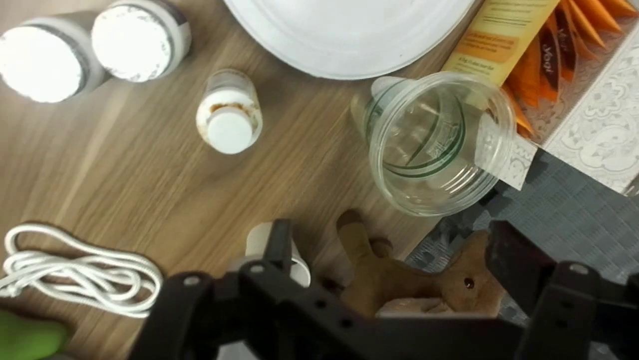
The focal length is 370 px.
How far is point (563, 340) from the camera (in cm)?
7.8
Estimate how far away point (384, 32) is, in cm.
30.0
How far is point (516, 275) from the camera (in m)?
0.14
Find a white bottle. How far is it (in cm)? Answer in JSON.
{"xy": [229, 113], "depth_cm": 21.3}
